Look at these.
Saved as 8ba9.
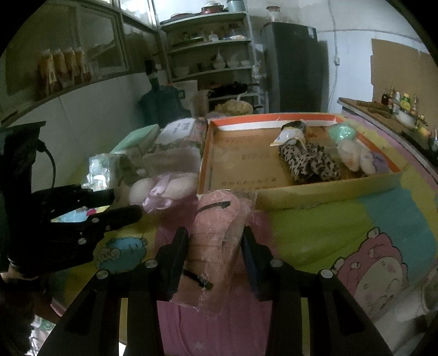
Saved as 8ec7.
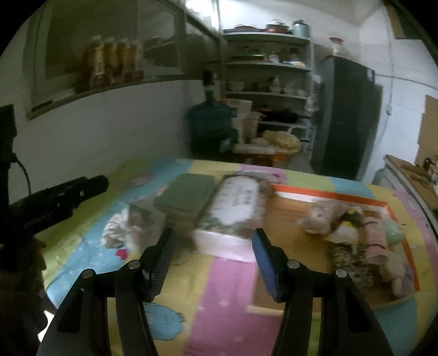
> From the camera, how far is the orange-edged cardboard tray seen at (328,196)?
10.9 inches from the camera.
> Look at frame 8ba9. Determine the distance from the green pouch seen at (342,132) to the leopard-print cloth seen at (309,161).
Around 5.4 inches, point to point.
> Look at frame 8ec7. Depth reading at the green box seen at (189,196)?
Close to 9.4 inches.
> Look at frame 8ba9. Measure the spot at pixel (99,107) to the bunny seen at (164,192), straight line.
They're about 26.8 inches apart.
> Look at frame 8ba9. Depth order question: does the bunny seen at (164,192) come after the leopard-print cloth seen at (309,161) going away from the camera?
no
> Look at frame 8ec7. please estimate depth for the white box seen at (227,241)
The white box seen at (227,241) sits about 7.6 inches away.
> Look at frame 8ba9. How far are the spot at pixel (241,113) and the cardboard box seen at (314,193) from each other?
Estimated: 46.4 inches.
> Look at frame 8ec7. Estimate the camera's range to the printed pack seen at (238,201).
Its depth is about 9.1 inches.
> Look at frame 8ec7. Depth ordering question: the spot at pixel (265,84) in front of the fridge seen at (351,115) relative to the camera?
no
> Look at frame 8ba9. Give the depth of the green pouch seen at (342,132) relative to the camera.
It's about 8.7 inches away.
